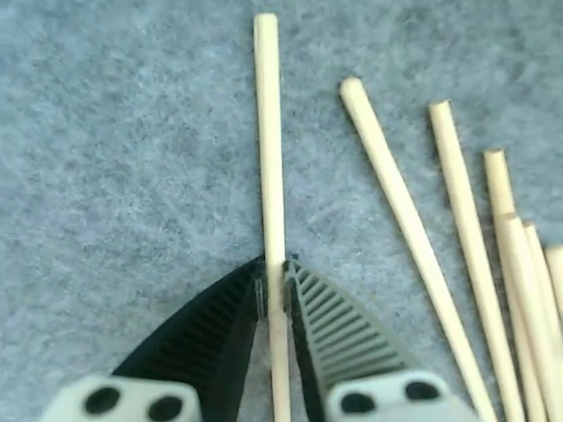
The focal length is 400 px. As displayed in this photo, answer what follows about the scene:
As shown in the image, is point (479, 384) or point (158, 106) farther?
point (479, 384)

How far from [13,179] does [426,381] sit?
118 millimetres

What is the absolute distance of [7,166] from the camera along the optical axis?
0.113 metres

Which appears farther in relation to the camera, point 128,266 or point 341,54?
point 128,266

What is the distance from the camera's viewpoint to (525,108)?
3.97 inches

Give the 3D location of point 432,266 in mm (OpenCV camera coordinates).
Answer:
(44, 17, 116)

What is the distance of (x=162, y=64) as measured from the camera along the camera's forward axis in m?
0.101

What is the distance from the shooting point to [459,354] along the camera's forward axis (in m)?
0.127

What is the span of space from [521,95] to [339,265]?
0.065 metres

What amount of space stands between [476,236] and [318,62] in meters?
0.065

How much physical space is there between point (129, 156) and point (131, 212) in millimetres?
17

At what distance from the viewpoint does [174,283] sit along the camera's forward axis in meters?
0.124

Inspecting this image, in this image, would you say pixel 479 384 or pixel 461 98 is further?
pixel 479 384

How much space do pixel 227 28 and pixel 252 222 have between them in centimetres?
5.2

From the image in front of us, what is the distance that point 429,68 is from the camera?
0.099 m

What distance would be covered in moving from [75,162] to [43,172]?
0.010 m

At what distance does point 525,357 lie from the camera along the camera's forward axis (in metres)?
0.127

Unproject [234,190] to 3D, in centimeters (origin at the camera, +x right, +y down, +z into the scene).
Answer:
(-1.3, -0.6, 11.2)

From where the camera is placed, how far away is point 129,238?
119 mm

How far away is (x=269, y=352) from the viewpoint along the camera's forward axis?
0.131m

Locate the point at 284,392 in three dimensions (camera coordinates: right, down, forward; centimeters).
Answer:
(0.1, 6.2, 13.6)
